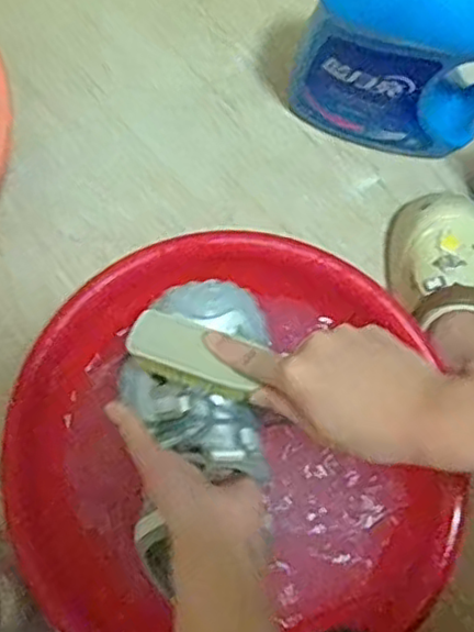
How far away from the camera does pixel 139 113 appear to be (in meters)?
0.750

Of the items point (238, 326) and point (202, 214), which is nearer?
point (238, 326)

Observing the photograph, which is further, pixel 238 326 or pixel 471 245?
pixel 471 245

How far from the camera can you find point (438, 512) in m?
0.611

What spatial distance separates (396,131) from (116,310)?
1.105ft

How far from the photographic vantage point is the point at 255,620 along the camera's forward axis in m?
0.404

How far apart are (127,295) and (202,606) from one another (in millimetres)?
287

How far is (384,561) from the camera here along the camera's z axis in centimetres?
61.6

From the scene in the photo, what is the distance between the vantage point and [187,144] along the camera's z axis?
0.749m

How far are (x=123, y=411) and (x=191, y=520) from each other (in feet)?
0.304

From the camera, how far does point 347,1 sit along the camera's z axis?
0.575 meters

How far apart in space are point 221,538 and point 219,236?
0.887ft

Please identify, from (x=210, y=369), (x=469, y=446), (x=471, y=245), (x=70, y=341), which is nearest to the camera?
(x=469, y=446)

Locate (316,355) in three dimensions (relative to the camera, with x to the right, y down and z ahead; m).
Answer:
(0.046, 0.023, 0.421)

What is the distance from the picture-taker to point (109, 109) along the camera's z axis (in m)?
0.749

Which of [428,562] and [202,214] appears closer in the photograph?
[428,562]

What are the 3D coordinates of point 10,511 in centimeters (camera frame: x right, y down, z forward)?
(-17.9, 15.3, 55.4)

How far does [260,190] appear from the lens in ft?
2.451

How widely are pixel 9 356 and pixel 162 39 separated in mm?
388

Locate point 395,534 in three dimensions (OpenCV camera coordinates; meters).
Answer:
(0.133, 0.183, 0.622)

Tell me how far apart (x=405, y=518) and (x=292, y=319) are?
19.4 centimetres

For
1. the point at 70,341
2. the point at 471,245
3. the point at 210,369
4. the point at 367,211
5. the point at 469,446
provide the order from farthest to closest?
the point at 367,211, the point at 471,245, the point at 70,341, the point at 210,369, the point at 469,446

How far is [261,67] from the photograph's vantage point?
2.524 ft
